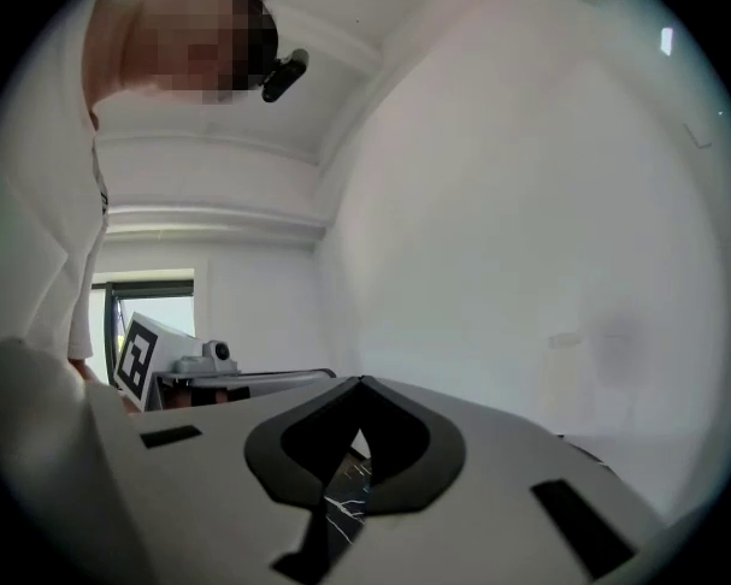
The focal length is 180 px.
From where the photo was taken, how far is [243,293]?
1299 millimetres

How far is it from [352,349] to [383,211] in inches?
37.19

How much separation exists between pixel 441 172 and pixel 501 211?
309 mm

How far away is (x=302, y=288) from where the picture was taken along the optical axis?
1593mm

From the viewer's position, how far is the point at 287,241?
1506 mm

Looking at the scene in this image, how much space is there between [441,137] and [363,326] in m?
1.101

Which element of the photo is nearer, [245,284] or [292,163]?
[245,284]

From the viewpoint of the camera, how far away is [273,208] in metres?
1.134

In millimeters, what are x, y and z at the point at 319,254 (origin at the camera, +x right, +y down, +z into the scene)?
(-428, -355, 1654)

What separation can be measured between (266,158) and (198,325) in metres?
1.819

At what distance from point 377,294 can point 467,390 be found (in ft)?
2.133

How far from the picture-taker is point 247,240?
132.5 centimetres

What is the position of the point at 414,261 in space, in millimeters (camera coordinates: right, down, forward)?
(225, -140, 805)

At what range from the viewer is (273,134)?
1.555 m

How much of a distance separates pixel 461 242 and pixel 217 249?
1698 mm

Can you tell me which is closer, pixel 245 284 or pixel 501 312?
pixel 501 312

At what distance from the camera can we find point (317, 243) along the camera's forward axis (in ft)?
5.486

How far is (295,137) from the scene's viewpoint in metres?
1.674

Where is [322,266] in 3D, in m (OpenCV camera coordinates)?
(-0.392, -0.234, 1.610)

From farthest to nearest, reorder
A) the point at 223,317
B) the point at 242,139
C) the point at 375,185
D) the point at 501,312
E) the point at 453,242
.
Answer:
the point at 242,139, the point at 223,317, the point at 375,185, the point at 453,242, the point at 501,312

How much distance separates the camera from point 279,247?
5.057 feet

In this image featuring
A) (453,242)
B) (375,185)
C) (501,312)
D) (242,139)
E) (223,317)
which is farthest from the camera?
(242,139)

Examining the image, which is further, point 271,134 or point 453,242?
point 271,134
